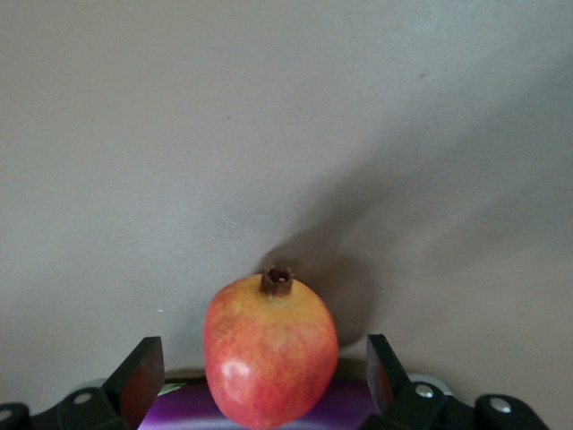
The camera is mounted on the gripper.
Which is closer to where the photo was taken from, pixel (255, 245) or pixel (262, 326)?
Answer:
pixel (262, 326)
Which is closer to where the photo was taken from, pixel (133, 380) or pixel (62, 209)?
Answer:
pixel (133, 380)
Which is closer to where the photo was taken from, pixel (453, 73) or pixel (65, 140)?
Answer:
pixel (453, 73)
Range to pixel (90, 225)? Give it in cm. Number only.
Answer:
24.5
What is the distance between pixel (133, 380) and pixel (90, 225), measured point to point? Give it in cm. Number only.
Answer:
16.1
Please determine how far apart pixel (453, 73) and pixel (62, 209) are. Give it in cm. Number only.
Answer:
26.4
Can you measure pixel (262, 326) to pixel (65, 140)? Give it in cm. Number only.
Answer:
18.8
